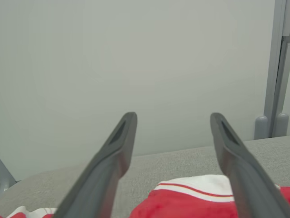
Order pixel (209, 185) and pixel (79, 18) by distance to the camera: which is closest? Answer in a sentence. Pixel (209, 185) is closer to the camera.
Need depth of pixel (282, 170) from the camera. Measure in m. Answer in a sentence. I'd estimate 0.251 metres.
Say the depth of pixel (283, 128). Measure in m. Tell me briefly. 0.575 metres, roughly.
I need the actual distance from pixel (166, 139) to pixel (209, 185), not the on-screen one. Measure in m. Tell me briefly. Just about 0.430 metres.
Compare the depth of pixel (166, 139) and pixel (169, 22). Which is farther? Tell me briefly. Pixel (166, 139), I'd say.
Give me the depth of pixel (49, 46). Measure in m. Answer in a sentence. It's about 0.546 metres away.
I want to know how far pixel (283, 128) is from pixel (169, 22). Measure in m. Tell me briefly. Straight line: 0.499 metres.
